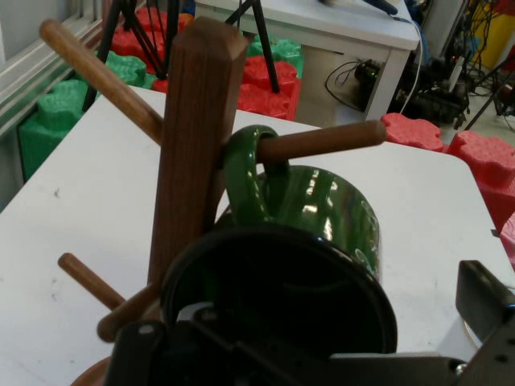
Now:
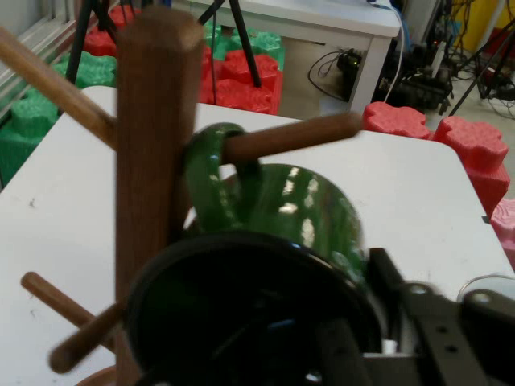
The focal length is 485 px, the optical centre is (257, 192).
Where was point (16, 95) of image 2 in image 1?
[43, 89]
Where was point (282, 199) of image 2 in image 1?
[306, 197]
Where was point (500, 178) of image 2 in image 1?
[511, 194]
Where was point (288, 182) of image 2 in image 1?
[312, 182]
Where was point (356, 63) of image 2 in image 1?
[373, 73]
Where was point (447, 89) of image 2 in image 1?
[463, 104]
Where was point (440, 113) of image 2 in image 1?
[455, 128]
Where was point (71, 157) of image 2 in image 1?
[95, 151]
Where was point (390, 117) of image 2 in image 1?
[405, 128]
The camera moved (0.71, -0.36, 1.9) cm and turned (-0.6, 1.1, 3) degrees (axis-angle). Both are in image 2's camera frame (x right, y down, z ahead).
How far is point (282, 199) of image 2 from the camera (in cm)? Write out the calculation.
In image 1: (306, 197)
Lens distortion: small
Without the rotation = (306, 197) rotated by (0.6, -1.1, -3) degrees = (297, 190)
Disparity in x = 297 - 282 = 15 px
Pixels from centre = 297 - 257 = 40 px
Depth = (focal length * move right - pixels from centre * move ahead) / disparity = (485 * 0.71 - 40 * 1.9) / 15 = (344.35 - 76) / 15 = 268.35 / 15 = 17.9 cm
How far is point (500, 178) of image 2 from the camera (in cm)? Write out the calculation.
In image 1: (511, 194)
Lens distortion: small
Without the rotation = (511, 194) rotated by (0.6, -1.1, -3) degrees = (499, 176)
Disparity in y = 176 - 178 = -2 px, too small to triangulate
Depth by eye ~ 92.0 cm
